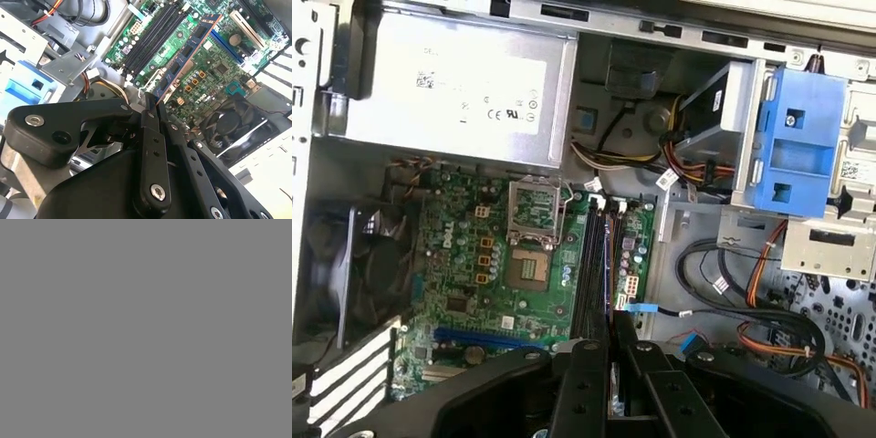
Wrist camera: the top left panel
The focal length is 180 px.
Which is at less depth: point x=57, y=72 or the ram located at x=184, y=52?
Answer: The ram located at x=184, y=52.
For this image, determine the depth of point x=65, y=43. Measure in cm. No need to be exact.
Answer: Around 28 cm.
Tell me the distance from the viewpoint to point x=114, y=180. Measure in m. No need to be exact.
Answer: Around 0.07 m.
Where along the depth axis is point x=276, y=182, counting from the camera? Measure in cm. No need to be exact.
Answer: Around 53 cm.
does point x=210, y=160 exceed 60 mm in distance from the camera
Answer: Yes.
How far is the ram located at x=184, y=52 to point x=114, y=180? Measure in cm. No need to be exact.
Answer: Around 12 cm.
